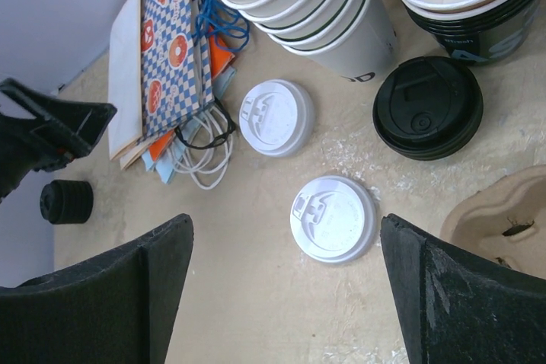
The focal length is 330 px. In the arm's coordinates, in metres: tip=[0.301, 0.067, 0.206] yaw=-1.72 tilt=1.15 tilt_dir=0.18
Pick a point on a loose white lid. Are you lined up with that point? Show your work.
Loose white lid: at (333, 218)
Going straight down, the gripper lands at: (413, 227)
Offset right in the image ≈ -0.071 m
Offset up in the image ≈ 0.011 m
Image right, in the arm's axes = (cos(yaw), sin(yaw)) = (cos(-1.72), sin(-1.72)) = (-0.149, -0.989)
Image up, in the arm's axes = (-sin(yaw), cos(yaw)) = (0.989, -0.149)
Move = offset right × image right + offset up × image up = -0.071 × (-0.149, -0.989) + 0.011 × (0.989, -0.149) = (0.021, 0.069) m
Goal = tip + move = (0.301, 0.067) + (0.021, 0.069) = (0.322, 0.136) m
Length of the move = √(0.021² + 0.069²) = 0.072 m
Lined up (within 0.02 m)? 0.072 ≥ 0.02, so no
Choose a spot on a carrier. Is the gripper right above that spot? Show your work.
Carrier: at (533, 219)
Going straight down, the gripper lands at: (413, 227)
Offset right in the image ≈ 0.091 m
Offset up in the image ≈ 0.004 m
Image right, in the arm's axes = (cos(yaw), sin(yaw)) = (cos(-1.72), sin(-1.72)) = (-0.149, -0.989)
Image up, in the arm's axes = (-sin(yaw), cos(yaw)) = (0.989, -0.149)
Move = offset right × image right + offset up × image up = 0.091 × (-0.149, -0.989) + 0.004 × (0.989, -0.149) = (-0.010, -0.091) m
Goal = tip + move = (0.301, 0.067) + (-0.010, -0.091) = (0.291, -0.024) m
Length of the move = √((-0.010)² + (-0.091)²) = 0.092 m
Lined up (within 0.02 m)? 0.092 ≥ 0.02, so no
